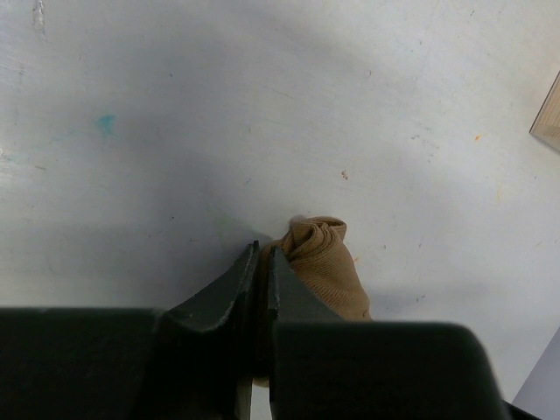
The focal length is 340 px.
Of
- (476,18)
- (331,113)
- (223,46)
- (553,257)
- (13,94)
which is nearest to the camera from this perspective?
(13,94)

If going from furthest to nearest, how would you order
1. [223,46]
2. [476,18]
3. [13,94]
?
[476,18] > [223,46] > [13,94]

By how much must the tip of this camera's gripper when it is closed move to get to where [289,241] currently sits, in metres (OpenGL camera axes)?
(0.011, 0.005, -0.007)

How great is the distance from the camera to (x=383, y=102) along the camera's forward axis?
0.519 feet

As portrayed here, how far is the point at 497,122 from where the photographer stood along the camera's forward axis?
21.6 centimetres

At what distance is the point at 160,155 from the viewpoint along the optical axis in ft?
0.376

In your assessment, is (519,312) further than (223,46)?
Yes

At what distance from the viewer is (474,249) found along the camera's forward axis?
27.2 cm

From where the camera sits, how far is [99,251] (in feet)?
0.383

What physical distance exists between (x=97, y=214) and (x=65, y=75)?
4.3cm

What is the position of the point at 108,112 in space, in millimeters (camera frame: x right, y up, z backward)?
(-51, 30, -101)

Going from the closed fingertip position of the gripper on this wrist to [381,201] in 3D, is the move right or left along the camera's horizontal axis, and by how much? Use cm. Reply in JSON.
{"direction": "right", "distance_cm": 6.2}

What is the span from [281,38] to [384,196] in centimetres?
10.2

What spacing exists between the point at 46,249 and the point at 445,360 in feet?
0.386

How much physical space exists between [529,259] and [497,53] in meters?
0.253

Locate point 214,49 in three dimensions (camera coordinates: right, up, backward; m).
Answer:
(-0.021, 0.053, -0.110)

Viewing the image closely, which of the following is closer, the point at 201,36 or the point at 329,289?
the point at 201,36

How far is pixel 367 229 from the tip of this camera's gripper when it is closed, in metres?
0.069

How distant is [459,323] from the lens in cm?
31.9

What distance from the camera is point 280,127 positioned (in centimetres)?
13.5

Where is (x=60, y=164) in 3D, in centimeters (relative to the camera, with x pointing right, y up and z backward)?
(-6.5, 1.4, -10.0)

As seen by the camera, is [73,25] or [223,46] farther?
[223,46]

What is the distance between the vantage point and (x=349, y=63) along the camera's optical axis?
140 mm

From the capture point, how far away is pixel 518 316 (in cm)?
40.5

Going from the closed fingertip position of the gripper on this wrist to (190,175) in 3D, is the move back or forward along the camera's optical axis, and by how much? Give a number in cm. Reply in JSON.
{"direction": "back", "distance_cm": 2.6}

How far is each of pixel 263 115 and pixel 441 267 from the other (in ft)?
0.638

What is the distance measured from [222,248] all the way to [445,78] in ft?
0.462
